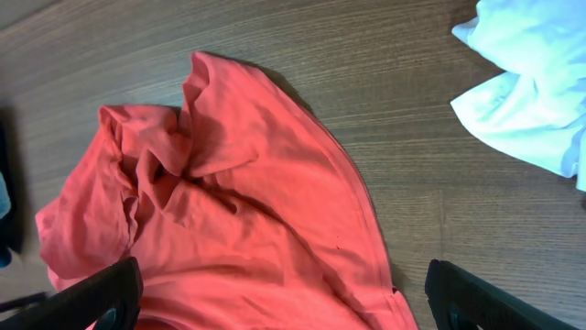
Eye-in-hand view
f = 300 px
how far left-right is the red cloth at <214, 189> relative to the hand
left 3.5 in
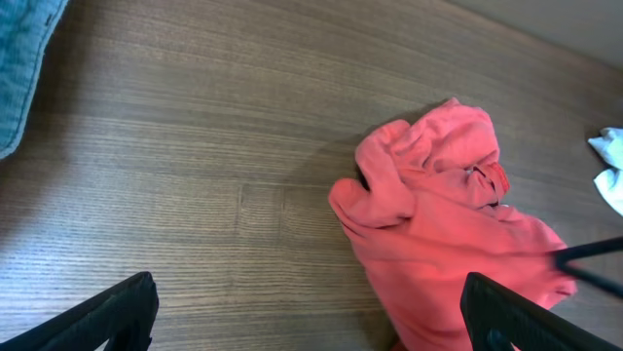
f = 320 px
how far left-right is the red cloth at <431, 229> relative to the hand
right 3.7 in
